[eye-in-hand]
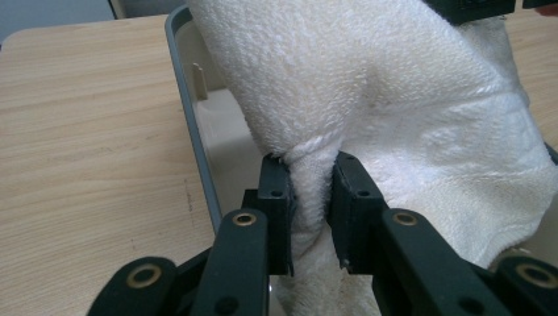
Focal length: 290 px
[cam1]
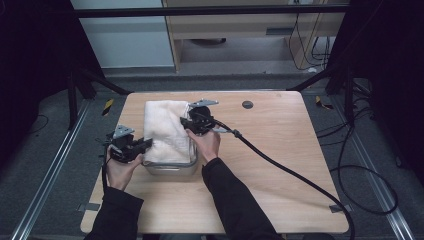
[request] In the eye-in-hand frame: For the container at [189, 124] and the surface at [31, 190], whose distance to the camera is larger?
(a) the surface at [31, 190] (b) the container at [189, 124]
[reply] (a) the surface at [31, 190]
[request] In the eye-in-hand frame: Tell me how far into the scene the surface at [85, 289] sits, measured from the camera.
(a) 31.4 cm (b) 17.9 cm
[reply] (b) 17.9 cm
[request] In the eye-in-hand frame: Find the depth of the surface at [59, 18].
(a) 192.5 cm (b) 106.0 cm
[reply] (b) 106.0 cm
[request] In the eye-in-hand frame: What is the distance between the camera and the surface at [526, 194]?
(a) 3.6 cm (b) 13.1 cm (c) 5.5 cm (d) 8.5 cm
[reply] (b) 13.1 cm
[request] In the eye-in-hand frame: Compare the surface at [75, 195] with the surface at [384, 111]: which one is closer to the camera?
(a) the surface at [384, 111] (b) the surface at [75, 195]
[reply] (a) the surface at [384, 111]
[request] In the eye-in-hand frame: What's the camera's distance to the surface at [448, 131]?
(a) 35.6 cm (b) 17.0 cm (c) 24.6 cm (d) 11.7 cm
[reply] (d) 11.7 cm
